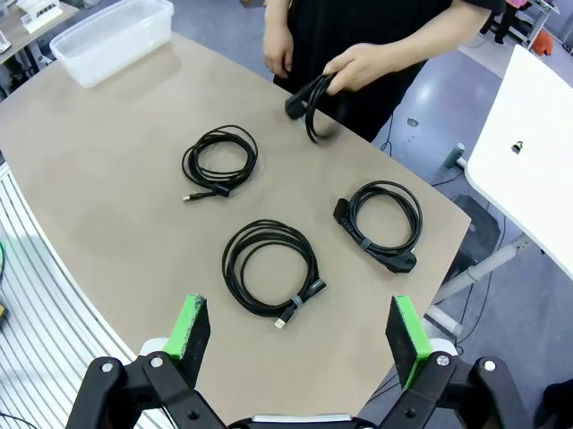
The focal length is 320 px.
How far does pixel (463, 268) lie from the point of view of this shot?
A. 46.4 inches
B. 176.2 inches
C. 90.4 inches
A. 46.4 inches
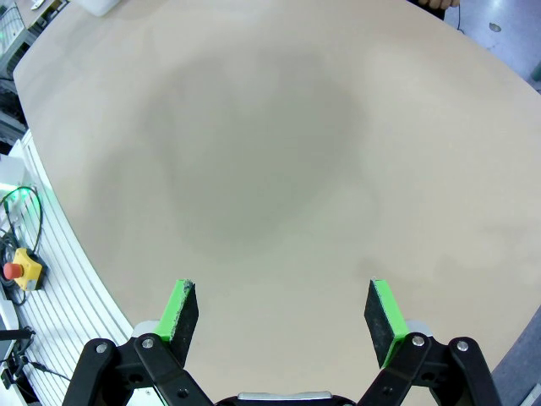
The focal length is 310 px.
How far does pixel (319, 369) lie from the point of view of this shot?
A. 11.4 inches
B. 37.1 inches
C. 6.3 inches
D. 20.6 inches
A. 11.4 inches
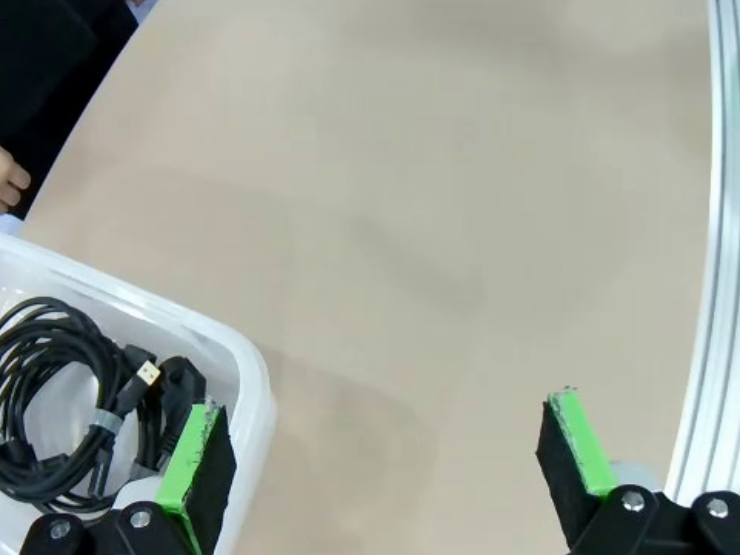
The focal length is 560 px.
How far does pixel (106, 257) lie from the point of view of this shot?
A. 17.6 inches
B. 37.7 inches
A. 17.6 inches
